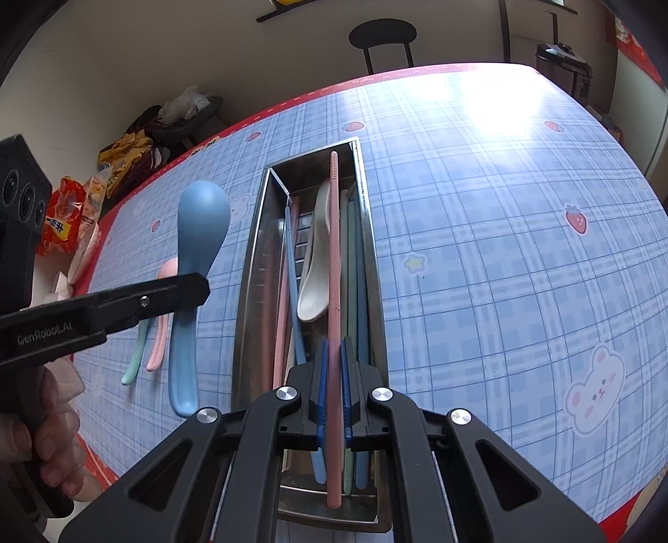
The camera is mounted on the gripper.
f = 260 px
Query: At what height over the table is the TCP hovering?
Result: 1.7 inches.
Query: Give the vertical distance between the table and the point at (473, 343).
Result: 0.0 inches.
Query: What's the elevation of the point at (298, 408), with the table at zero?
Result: 3.6 inches.
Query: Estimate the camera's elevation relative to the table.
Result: 6.6 inches.
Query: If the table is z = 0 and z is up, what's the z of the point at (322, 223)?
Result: 0.8 inches.
